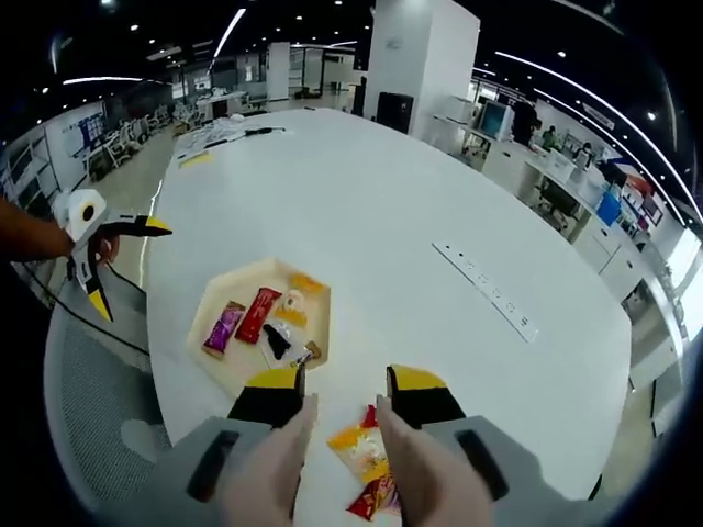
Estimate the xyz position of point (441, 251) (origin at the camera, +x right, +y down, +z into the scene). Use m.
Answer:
(0.192, -0.028, 0.456)

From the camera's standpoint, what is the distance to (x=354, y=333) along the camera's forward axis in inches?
12.62

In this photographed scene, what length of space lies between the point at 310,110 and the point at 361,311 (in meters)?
1.666

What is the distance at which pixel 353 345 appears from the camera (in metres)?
0.308

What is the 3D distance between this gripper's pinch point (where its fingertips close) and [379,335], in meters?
0.201

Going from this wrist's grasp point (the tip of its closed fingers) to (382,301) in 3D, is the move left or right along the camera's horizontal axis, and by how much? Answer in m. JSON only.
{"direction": "right", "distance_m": 0.043}

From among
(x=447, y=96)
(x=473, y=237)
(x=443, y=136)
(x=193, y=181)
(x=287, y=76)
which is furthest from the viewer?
(x=287, y=76)

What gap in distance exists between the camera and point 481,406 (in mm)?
245

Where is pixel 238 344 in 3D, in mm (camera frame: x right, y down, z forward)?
(-154, 111, 285)

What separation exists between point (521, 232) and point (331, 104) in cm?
546.5

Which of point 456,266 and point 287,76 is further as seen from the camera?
point 287,76

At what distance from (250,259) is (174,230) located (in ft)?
0.838

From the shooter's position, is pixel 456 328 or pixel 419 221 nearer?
pixel 456 328

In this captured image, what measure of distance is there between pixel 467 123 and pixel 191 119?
5.431 metres

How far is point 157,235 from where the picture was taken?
26.1cm

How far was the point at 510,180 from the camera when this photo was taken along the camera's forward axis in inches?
67.44

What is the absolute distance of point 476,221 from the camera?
55.8 centimetres

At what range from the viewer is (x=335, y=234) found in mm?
463

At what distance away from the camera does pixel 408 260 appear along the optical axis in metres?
0.430

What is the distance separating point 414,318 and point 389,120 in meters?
2.703

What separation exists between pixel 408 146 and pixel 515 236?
64.3 cm

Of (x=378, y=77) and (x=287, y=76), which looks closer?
(x=378, y=77)

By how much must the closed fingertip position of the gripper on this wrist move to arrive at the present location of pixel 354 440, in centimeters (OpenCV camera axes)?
(-0.5, 14.5, 8.1)

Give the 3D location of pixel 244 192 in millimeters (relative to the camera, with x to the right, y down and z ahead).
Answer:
(-279, -194, 554)

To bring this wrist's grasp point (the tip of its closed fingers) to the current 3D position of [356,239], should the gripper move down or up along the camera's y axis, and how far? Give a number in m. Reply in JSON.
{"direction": "up", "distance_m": 0.105}

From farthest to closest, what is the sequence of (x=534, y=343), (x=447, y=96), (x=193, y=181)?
1. (x=447, y=96)
2. (x=193, y=181)
3. (x=534, y=343)

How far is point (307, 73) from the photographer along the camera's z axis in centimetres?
472.9
